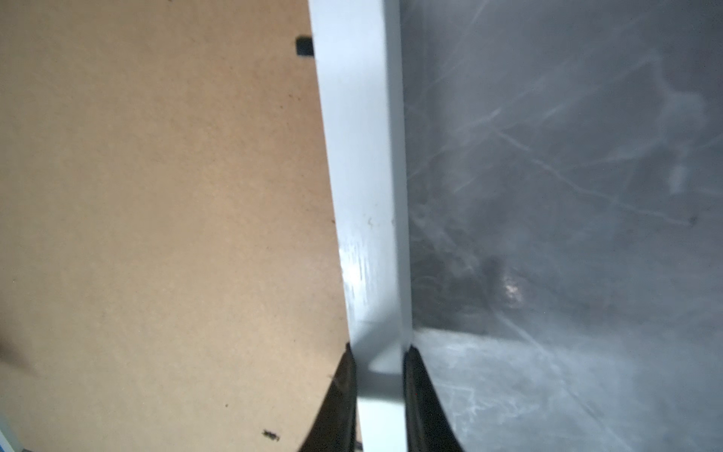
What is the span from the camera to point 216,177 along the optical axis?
0.333 feet

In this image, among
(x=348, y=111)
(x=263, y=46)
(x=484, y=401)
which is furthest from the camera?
(x=484, y=401)

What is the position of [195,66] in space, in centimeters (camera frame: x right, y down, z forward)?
(-6.6, -5.2, 9.1)

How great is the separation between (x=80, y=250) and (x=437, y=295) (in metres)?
0.175

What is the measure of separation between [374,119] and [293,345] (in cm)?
10.4

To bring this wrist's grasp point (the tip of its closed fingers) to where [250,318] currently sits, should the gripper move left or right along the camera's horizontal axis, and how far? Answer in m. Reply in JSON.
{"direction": "left", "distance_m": 0.059}

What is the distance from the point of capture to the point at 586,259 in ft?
0.277

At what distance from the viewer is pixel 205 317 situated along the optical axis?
122mm

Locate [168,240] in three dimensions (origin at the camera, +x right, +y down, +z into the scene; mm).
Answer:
(-95, 9, 114)

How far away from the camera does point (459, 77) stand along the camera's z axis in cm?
7.7

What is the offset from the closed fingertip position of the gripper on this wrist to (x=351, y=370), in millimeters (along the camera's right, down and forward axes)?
(-7, -6, -16)

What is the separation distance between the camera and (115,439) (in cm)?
16.9

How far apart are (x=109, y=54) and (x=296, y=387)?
153 millimetres

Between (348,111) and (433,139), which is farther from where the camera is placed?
(433,139)

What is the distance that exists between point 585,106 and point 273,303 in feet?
0.434

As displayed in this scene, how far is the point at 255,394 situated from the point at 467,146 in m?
0.149

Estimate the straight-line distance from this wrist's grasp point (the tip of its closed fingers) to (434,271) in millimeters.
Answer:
39

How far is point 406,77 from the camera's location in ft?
0.264

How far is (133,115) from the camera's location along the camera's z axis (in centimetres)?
10.1

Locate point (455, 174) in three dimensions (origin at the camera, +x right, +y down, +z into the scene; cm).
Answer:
(2.6, -1.4, 8.6)

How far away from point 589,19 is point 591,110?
0.022 meters

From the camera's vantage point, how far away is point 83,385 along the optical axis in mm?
160

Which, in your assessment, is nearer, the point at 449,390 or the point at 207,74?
the point at 207,74

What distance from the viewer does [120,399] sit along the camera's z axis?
15.6cm

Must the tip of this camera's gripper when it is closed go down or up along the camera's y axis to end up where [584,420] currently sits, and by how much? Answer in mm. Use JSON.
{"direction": "down", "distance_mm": 26}

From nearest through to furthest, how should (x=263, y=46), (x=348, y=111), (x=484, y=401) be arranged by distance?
(x=348, y=111)
(x=263, y=46)
(x=484, y=401)

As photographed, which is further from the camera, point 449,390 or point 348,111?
point 449,390
